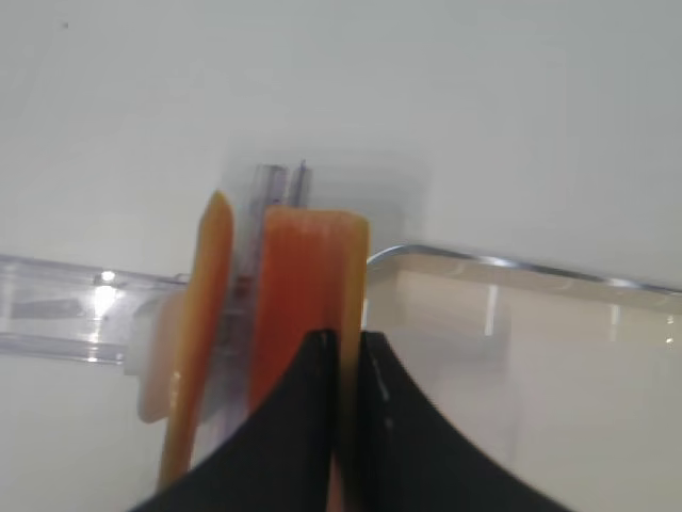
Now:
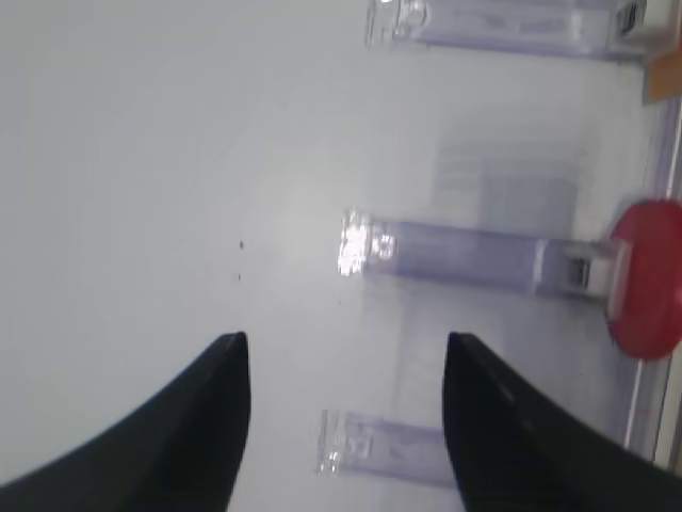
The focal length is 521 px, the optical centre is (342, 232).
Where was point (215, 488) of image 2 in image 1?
on the gripper
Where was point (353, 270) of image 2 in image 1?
out of view
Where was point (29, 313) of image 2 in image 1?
out of view
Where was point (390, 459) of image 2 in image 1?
out of view
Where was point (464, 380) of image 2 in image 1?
on the gripper
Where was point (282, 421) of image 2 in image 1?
out of view
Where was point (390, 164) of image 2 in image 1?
out of view
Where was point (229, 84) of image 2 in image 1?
out of view
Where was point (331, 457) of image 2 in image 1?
out of view
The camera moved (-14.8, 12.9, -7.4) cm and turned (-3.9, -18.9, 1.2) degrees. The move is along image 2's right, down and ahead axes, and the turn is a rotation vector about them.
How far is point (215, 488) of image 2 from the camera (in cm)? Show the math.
Match in image 1: it moves with the camera, so can't triangulate
Estimated depth ≈ 9.5 cm
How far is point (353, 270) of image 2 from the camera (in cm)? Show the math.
Match in image 1: out of view, so can't triangulate
Estimated depth ≈ 32.4 cm
